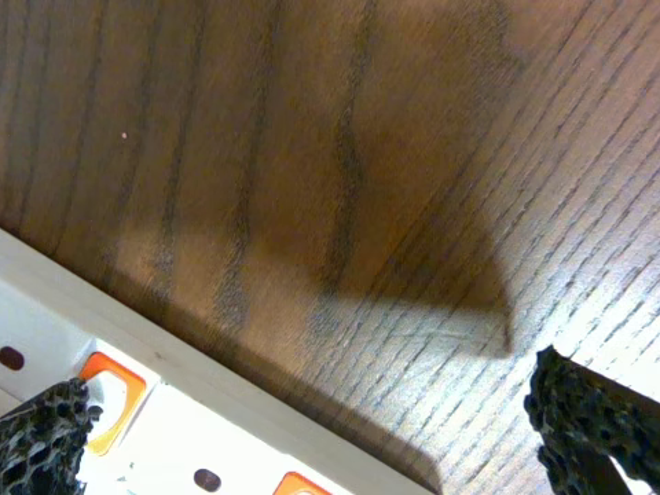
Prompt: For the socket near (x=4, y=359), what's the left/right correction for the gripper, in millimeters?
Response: My estimate is 67 mm to the left.

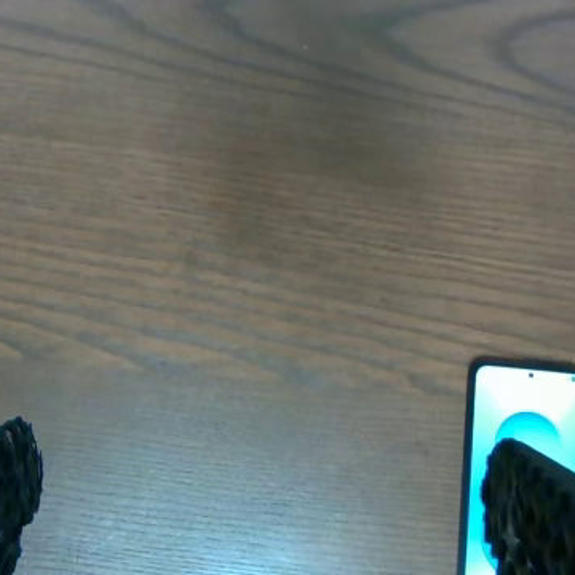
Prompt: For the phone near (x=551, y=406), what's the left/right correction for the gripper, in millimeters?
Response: My estimate is 183 mm to the right.

